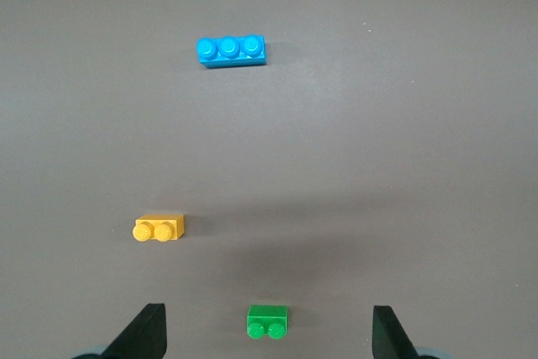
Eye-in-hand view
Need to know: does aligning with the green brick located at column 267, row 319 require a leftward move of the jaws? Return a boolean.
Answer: true
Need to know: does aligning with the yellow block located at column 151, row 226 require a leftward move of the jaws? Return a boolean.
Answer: true
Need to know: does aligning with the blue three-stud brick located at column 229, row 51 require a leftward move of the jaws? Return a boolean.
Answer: true
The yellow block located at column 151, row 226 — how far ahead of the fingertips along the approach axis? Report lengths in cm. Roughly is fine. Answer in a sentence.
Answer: The fingertips would draw even with the yellow block located at column 151, row 226 after a forward move of 36 centimeters.
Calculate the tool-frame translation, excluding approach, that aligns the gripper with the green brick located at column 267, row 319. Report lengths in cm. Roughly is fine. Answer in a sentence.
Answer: To line the gripper up with the green brick located at column 267, row 319 in its own frame, it should move 3 centimeters left and 19 centimeters down.
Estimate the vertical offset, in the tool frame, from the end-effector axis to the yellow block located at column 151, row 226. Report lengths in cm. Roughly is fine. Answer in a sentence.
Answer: The up/down move of the end effector in its own frame that lines it up with the yellow block located at column 151, row 226 is 4 centimeters down.
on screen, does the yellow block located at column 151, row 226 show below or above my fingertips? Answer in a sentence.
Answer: The yellow block located at column 151, row 226 appears above the fingertips in the photo.
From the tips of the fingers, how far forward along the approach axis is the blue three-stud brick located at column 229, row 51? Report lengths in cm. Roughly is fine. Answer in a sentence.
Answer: Looking down the gripper's axis, the fingertips are behind the blue three-stud brick located at column 229, row 51 by 34 centimeters.
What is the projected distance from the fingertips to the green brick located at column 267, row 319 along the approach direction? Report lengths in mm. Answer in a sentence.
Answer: In the gripper's forward direction, the gap from the tips to the green brick located at column 267, row 319 measures 374 millimeters.
